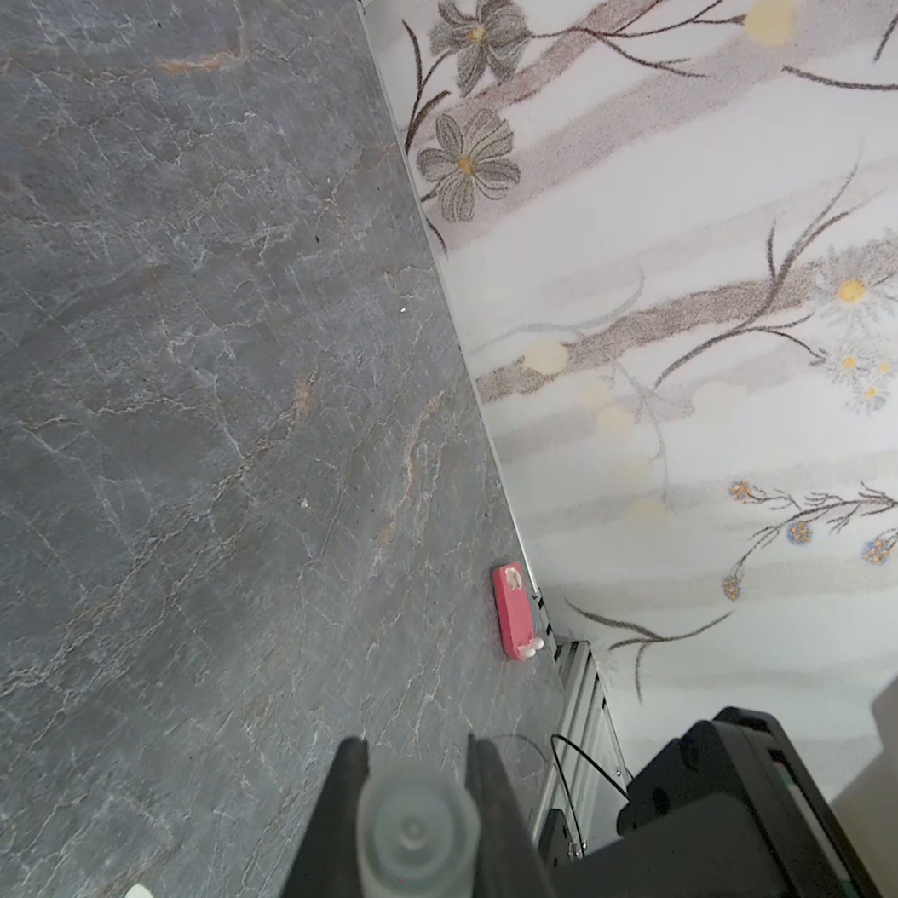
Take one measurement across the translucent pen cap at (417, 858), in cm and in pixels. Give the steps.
Real span: about 1.5 cm
Edge pixels: (357, 858), (475, 858)
Apparent span = 475 - 357 = 118 px
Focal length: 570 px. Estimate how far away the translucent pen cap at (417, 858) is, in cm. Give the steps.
Distance = focal length * real span / apparent span = 570 * 1.5 / 118 = 7.2 cm
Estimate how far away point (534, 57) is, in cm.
53.9
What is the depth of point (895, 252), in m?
0.469
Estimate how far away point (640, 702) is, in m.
0.667
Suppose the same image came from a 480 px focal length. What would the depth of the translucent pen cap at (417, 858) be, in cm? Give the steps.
Distance = focal length * real span / apparent span = 480 * 1.5 / 118 = 6.1 cm
